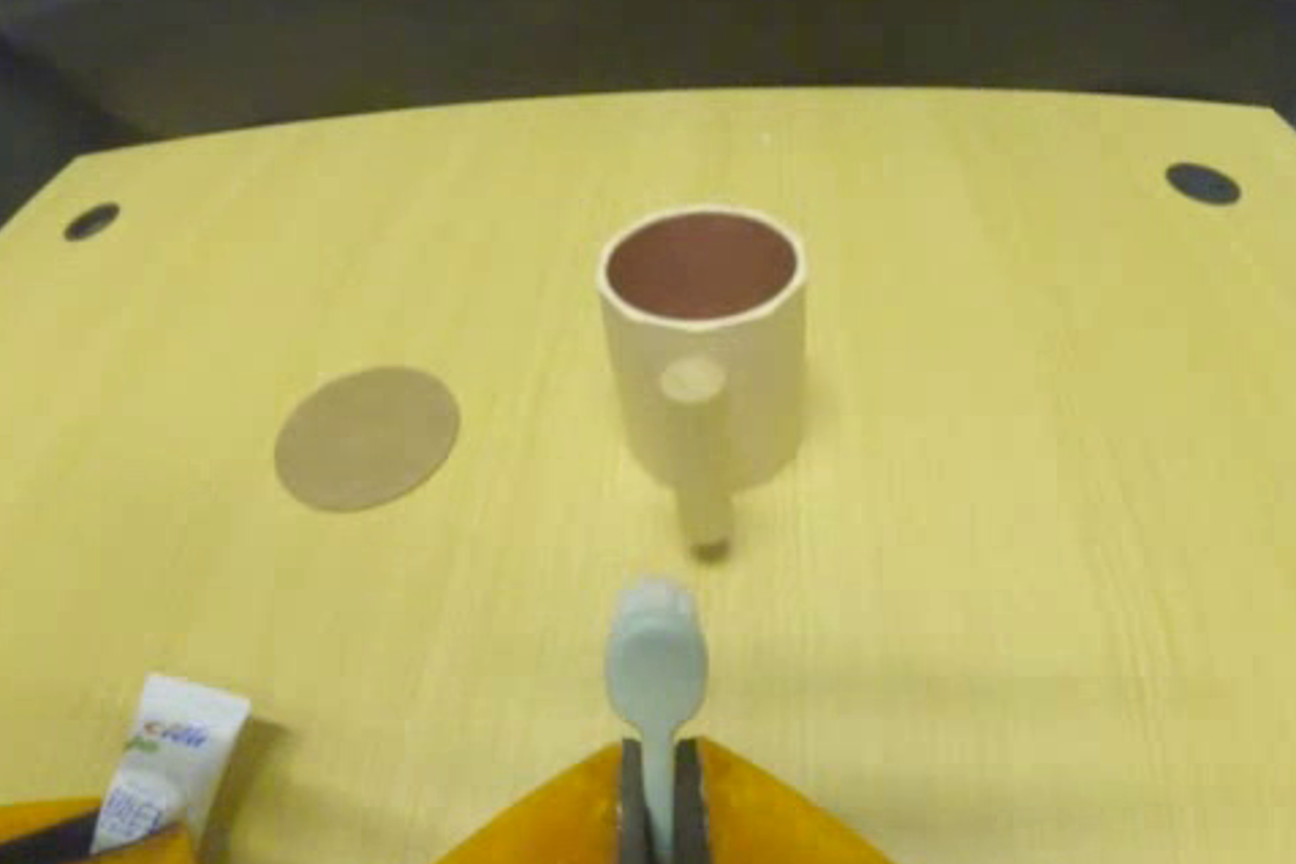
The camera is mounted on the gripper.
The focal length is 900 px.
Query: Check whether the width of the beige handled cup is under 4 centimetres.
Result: no
